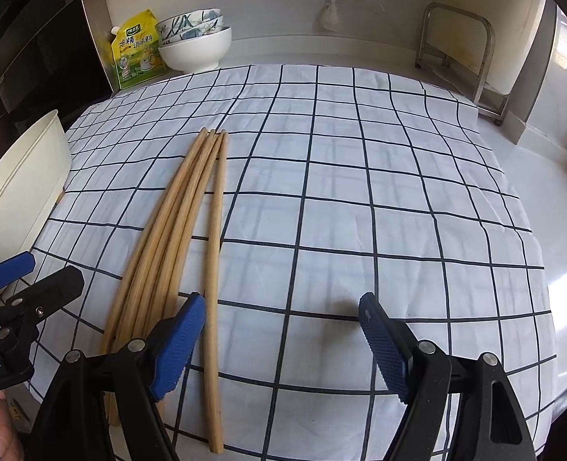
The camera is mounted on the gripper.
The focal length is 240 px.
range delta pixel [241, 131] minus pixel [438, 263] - 86 mm
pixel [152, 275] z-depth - 127 mm
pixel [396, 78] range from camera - 241 mm
